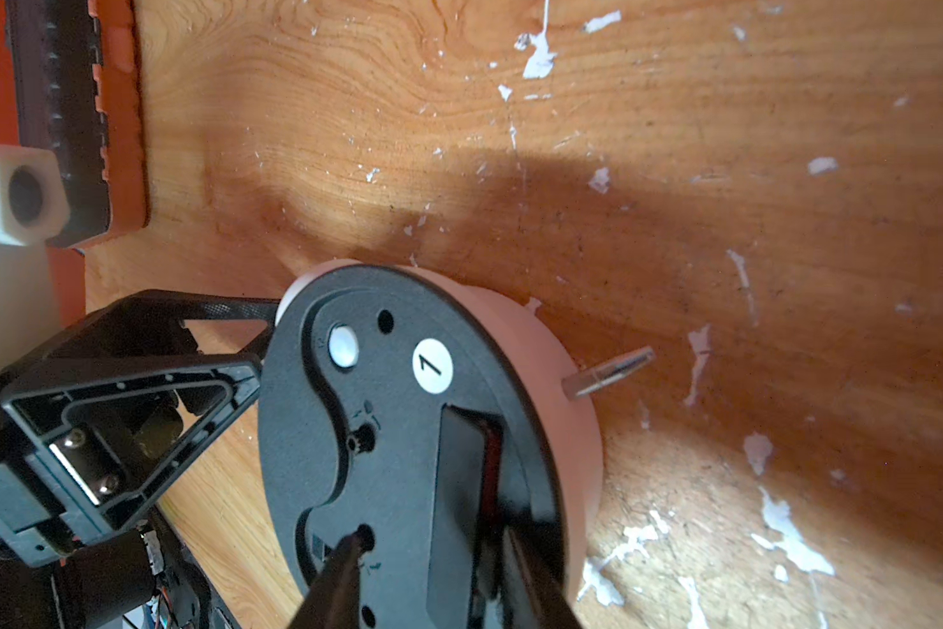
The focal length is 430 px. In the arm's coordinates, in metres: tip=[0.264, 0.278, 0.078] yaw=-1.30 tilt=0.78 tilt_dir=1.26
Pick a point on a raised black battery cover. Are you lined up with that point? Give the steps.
Raised black battery cover: pixel (460, 511)
Where the gripper would land if lowered vertically: (463, 538)
Error right in the picture ≈ -0.001 m
Error up in the picture ≈ 0.005 m
Picture right, in the arm's axes = (cos(yaw), sin(yaw)) = (cos(-1.30), sin(-1.30)) = (0.267, -0.964)
Picture up, in the arm's axes = (-sin(yaw), cos(yaw)) = (0.964, 0.267)
Move = error right × picture right + error up × picture up = -0.001 × (0.267, -0.964) + 0.005 × (0.964, 0.267) = (0.005, 0.002) m
Goal = tip + move = (0.264, 0.278) + (0.005, 0.002) = (0.269, 0.280) m
Length of the move = √(0.005² + 0.002²) = 0.005 m
Lined up (within 0.02 m)? 0.005 < 0.02, so yes
